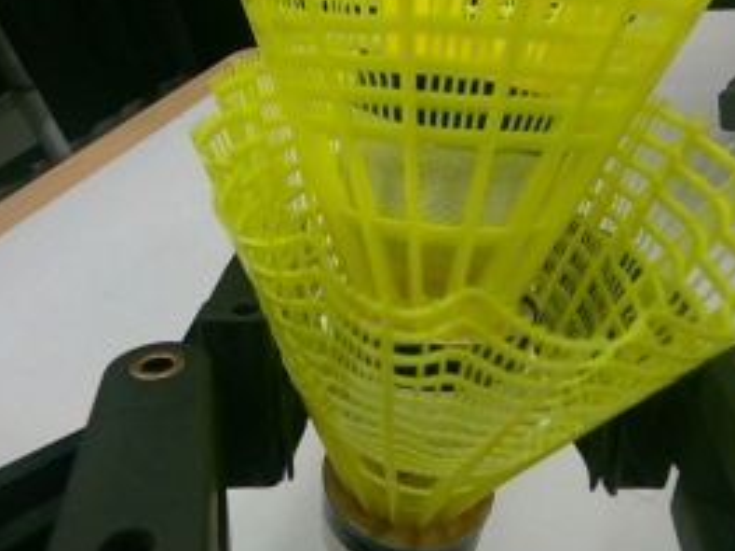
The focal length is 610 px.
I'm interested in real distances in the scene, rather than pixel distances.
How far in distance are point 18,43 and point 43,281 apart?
1559 mm

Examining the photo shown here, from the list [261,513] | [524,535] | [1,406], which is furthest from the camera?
[1,406]

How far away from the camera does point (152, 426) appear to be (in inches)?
2.60

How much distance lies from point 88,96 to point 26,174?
1.201ft

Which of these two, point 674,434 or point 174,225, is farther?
point 174,225

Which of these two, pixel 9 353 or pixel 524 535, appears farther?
pixel 9 353

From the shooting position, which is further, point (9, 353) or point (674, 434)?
point (9, 353)

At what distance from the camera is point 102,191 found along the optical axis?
41.6cm

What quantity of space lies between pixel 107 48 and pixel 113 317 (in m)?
2.086

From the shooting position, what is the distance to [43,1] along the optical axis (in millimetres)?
1737

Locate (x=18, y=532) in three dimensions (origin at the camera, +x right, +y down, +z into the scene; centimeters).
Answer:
(-3.8, 2.8, 6.5)

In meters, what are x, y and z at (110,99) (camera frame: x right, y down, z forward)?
(-0.900, -0.618, 2.149)

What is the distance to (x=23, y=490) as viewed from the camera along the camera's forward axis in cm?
6.9

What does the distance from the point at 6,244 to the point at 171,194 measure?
0.106m

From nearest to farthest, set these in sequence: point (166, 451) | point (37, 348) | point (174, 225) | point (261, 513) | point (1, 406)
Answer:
1. point (166, 451)
2. point (261, 513)
3. point (1, 406)
4. point (37, 348)
5. point (174, 225)

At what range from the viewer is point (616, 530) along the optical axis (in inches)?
6.70

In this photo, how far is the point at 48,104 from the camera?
167.3 cm

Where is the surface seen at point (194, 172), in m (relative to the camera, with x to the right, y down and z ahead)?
(-0.116, -0.069, 0.410)

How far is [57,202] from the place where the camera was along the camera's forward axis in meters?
0.413

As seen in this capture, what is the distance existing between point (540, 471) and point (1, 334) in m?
0.268

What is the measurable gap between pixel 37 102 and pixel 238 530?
5.668ft

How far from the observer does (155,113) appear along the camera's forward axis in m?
0.560

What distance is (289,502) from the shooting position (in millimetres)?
199
